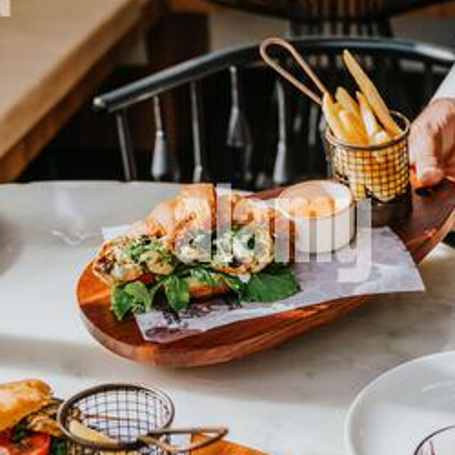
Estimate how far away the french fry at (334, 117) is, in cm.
158.4
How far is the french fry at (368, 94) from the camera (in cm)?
159.1
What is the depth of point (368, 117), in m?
1.59
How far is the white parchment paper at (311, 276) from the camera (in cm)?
144.3
